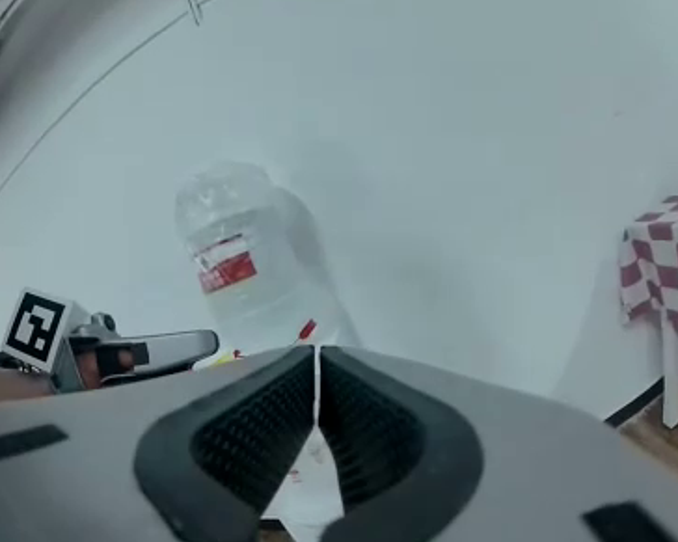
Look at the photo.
### Which is farther away in this picture, the point at (118, 79) or the point at (122, 352)?
The point at (118, 79) is the farther one.

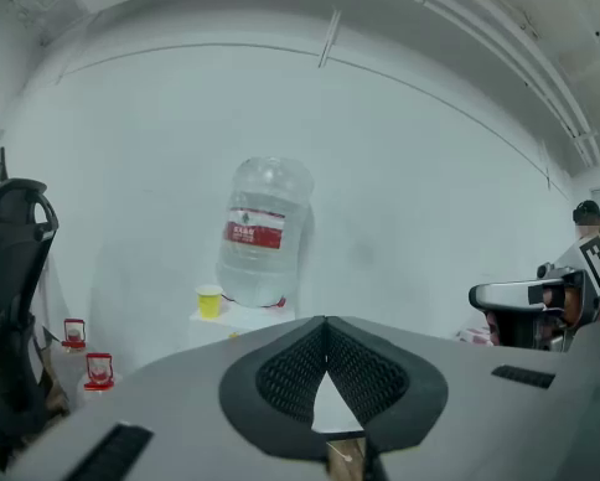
### Which is farther away in this picture, the point at (253, 295) or the point at (373, 314)?
The point at (373, 314) is the farther one.

